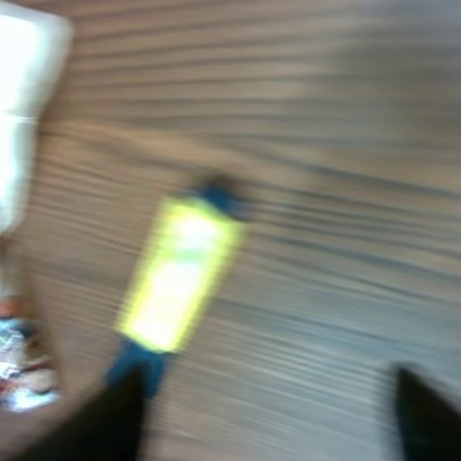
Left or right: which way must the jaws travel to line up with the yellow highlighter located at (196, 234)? Left
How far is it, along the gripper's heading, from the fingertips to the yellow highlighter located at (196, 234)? ~8.1 cm
